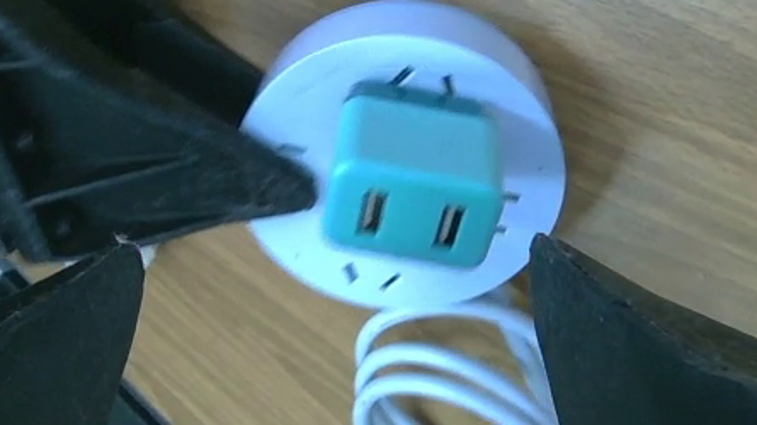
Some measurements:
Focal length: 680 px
Work out how far left or right the teal plug at (412,172) is from the claw. Answer in a sentence.
My estimate is 18 mm right.

